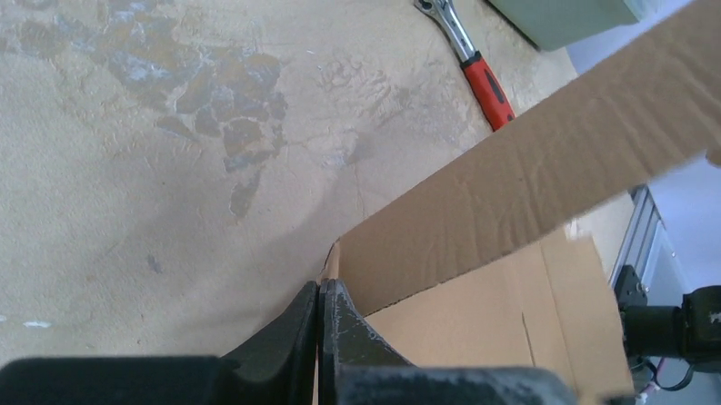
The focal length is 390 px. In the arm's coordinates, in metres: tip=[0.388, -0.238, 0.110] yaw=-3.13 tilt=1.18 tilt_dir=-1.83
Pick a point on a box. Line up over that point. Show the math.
Box: at (477, 290)
Where the gripper would land: (236, 298)
Gap right in the image ≈ 0.214 m
Gap up in the image ≈ 0.016 m
Image right, in the arm's axes = (cos(yaw), sin(yaw)) = (cos(-3.13), sin(-3.13)) = (-1.000, -0.012)
Image up, in the arm's axes = (-sin(yaw), cos(yaw)) = (0.012, -1.000)
Move = gap right × image right + gap up × image up = 0.214 × (-1.000, -0.012) + 0.016 × (0.012, -1.000) = (-0.214, -0.019) m
New position = tip + move = (0.388, -0.238) + (-0.214, -0.019) = (0.174, -0.257) m
Distance to move = √((-0.214)² + (-0.019)²) = 0.215 m
Lined up before moving (within 0.02 m)? 0.215 ≥ 0.02, so no
